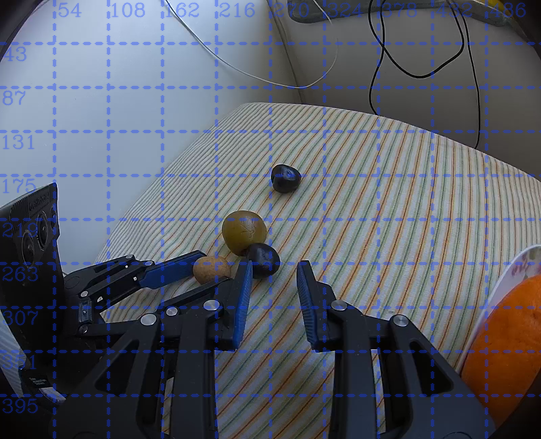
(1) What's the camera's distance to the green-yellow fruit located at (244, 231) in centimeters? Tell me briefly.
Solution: 14.0 cm, roughly.
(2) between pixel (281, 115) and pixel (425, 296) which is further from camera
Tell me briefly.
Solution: My answer is pixel (281, 115).
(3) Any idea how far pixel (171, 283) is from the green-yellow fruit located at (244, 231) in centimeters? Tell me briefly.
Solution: I get 8.3 cm.
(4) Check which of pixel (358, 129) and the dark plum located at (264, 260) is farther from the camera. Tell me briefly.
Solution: Pixel (358, 129) sits farther back.
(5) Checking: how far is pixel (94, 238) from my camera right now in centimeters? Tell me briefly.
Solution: 22.9 cm, roughly.
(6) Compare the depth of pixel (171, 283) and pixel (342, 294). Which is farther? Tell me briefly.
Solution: The more distant is pixel (171, 283).
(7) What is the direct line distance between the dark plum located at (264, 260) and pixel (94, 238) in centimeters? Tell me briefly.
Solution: About 28.1 cm.
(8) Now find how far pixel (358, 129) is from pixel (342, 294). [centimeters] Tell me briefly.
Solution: Roughly 17.0 cm in a straight line.
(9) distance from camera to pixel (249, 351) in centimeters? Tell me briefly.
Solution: Maybe 10.9 cm.
